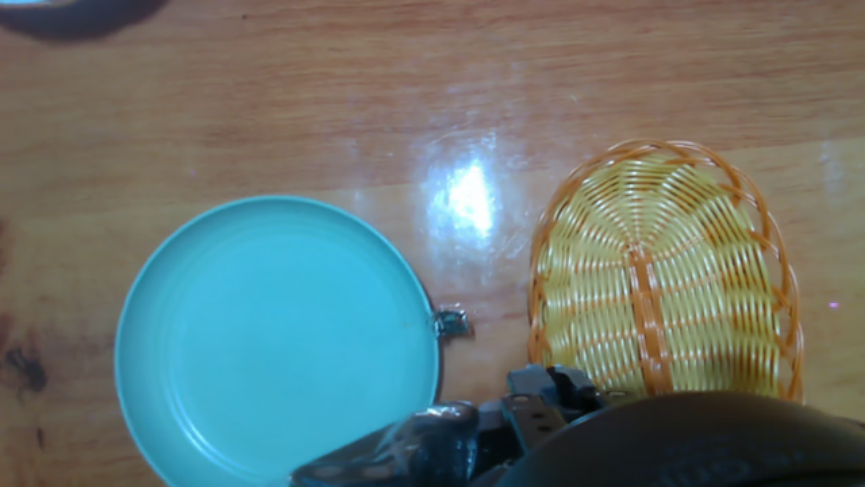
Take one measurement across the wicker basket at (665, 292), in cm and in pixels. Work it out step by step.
Actual size ≈ 14.5 cm
Edges: (531, 262), (792, 274)
Size in the image = √((792 - 531)² + (274 - 262)²) = 261 px
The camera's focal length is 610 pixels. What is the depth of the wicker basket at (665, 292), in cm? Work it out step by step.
Depth = focal length × actual size / size in the image = 610 × 14.5 / 261 = 33.9 cm
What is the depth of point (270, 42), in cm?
41.0
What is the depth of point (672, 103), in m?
0.39
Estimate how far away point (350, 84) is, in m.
0.40
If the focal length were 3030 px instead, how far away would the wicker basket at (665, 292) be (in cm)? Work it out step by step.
Depth = focal length × actual size / size in the image = 3030 × 14.5 / 261 = 168.3 cm
